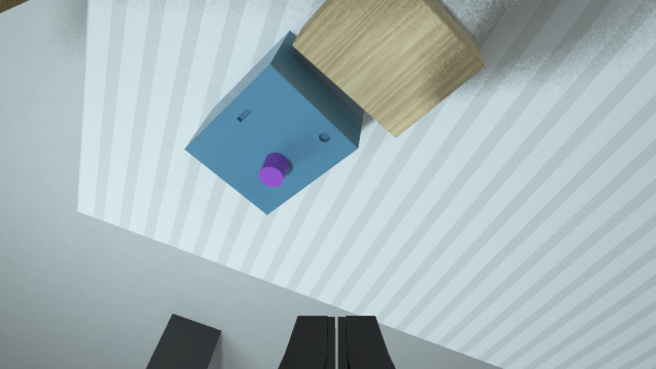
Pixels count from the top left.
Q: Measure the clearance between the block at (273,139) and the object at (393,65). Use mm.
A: 9
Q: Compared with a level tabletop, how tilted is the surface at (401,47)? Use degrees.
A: 0
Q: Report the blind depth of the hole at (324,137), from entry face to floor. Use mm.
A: 5
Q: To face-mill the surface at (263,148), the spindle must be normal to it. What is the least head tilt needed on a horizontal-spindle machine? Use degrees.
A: 90
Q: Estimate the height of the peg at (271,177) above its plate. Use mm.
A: 20
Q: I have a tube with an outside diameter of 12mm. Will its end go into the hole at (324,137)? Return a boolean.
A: False
